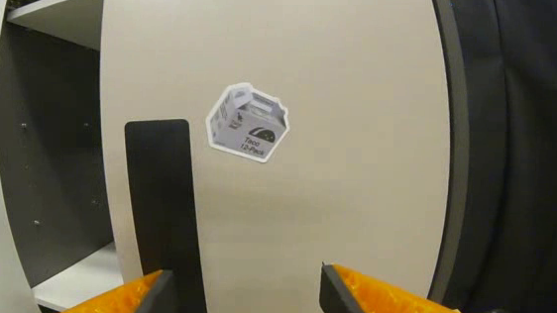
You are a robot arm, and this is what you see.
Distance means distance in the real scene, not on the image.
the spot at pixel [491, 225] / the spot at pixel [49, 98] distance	124.3 cm
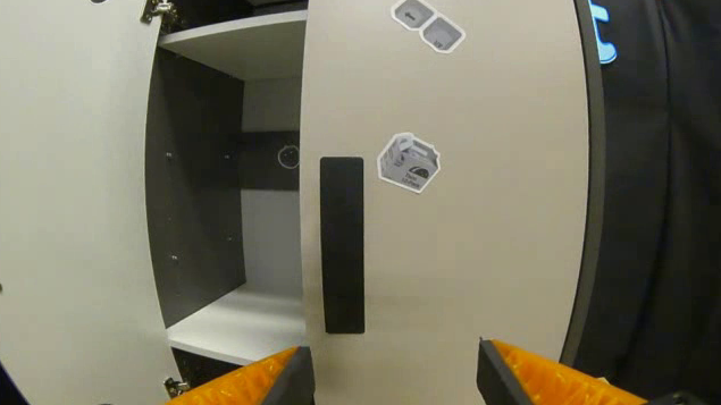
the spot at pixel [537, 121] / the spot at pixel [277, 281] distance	57.7 cm
